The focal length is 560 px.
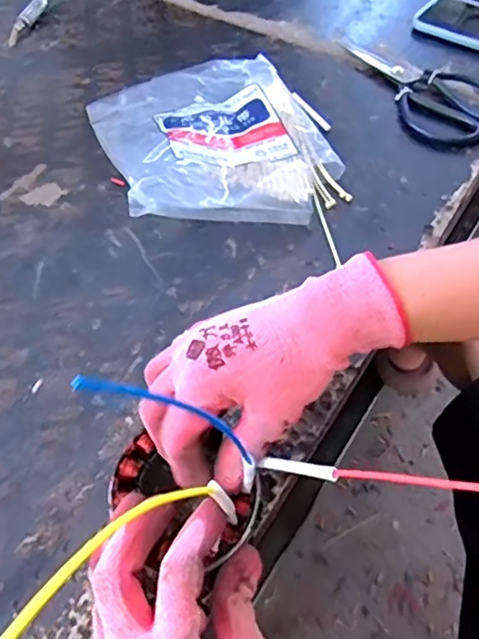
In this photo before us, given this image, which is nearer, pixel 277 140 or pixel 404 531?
pixel 277 140

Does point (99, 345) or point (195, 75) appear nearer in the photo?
point (99, 345)

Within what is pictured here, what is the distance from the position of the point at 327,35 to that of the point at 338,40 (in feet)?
0.055

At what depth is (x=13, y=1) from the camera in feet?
2.304

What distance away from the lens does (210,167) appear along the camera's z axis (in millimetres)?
475

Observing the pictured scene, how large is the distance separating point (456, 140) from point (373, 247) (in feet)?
0.502

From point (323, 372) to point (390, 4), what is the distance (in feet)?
1.868

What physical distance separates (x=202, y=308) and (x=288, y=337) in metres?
0.162

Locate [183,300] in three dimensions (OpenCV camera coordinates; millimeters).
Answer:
(-45, -16, 450)

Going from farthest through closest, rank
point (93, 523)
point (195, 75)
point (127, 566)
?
point (195, 75)
point (93, 523)
point (127, 566)

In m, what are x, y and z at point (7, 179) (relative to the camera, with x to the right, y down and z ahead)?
(-0.228, -0.138, 0.531)

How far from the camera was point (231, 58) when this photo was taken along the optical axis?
0.597 meters

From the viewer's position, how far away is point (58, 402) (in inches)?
16.03

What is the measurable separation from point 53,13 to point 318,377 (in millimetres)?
645

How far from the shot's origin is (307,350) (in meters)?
0.291

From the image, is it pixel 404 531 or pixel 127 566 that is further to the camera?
pixel 404 531

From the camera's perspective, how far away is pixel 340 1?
0.674m

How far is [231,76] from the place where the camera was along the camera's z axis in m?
0.580

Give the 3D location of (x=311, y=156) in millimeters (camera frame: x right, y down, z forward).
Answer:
(66, -149, 503)

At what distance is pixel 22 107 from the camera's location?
0.588 m

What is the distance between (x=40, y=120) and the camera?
22.60 inches

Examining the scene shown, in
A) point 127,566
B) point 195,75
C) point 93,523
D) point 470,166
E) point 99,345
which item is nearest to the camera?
point 127,566

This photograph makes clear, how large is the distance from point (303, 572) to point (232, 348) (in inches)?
26.56
